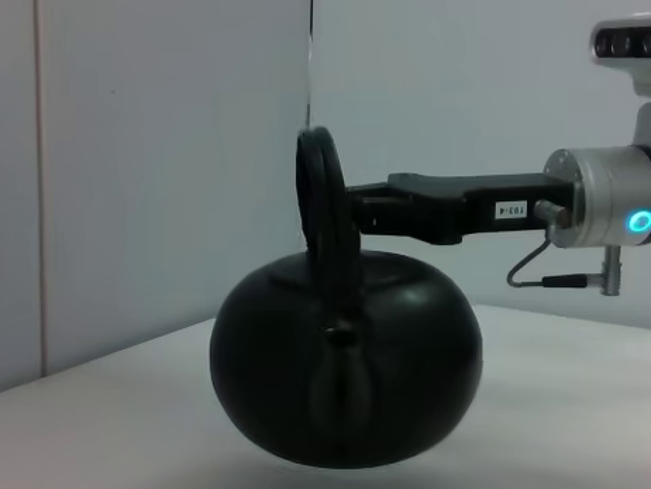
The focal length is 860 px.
whats closer to the camera the teapot at pixel (345, 367) or the surface at (319, 30)
Answer in JSON.
Answer: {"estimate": "teapot at pixel (345, 367)"}
whats closer to the camera the surface at (107, 251) or the surface at (248, 410)
Answer in JSON.
Answer: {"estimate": "surface at (248, 410)"}
whats closer to the camera the surface at (233, 182) or the surface at (599, 486)
Answer in JSON.
Answer: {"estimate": "surface at (599, 486)"}
whats closer to the camera the surface at (81, 340) or the surface at (224, 486)
Answer in JSON.
Answer: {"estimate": "surface at (224, 486)"}
